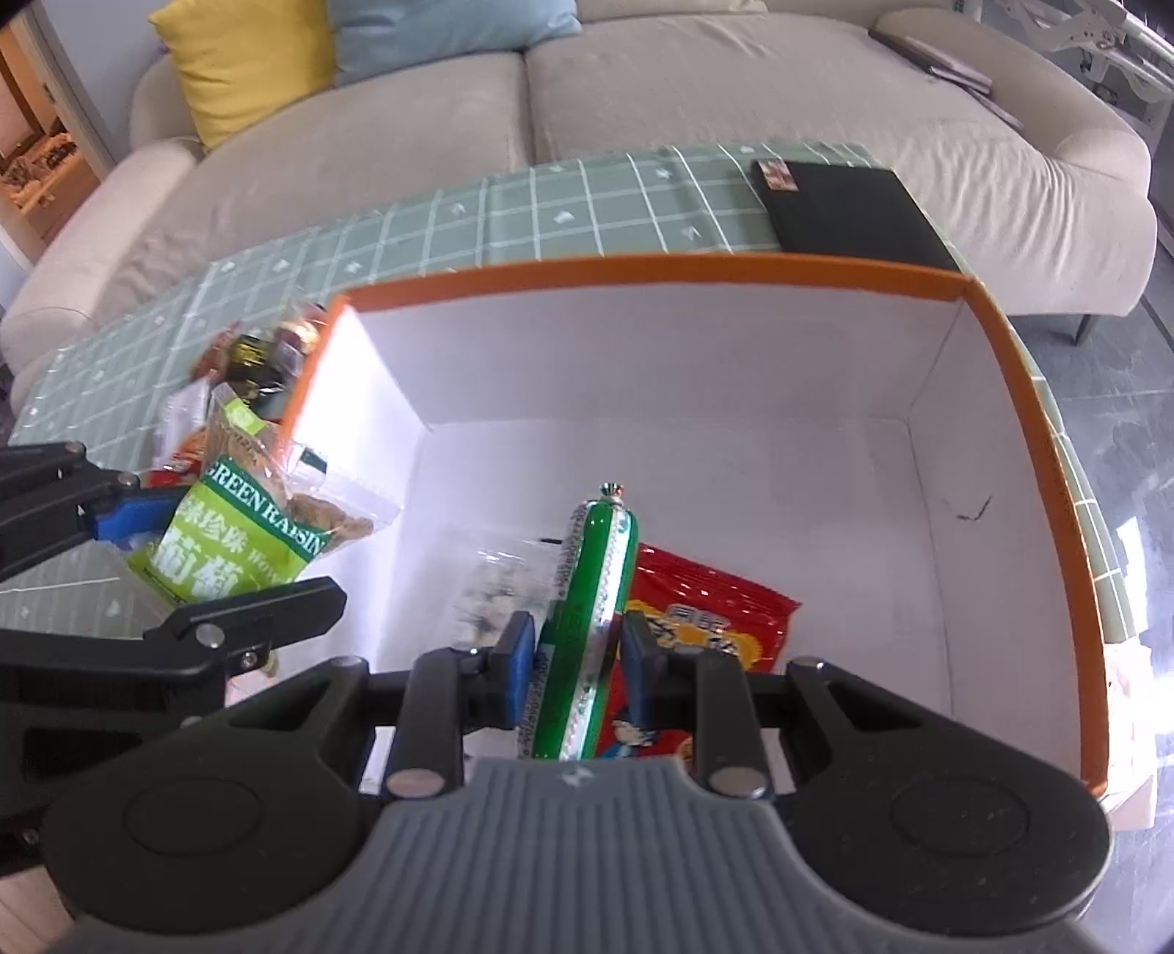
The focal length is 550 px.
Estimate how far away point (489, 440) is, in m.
0.316
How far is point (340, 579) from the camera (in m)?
0.233
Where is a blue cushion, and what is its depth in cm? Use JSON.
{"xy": [413, 37], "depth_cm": 64.8}
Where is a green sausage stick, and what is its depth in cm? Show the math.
Pixel: (593, 577)
Opposite edges: (548, 615), (611, 629)
Apparent size = sqrt((611 - 548)**2 + (629 - 615)**2) = 65 px
Physical size ~ 1.6 cm
Depth = focal length * physical size / apparent size = 550 * 1.6 / 65 = 13.5 cm
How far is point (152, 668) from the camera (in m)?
0.081
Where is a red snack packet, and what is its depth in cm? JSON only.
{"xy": [698, 604], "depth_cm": 23.5}
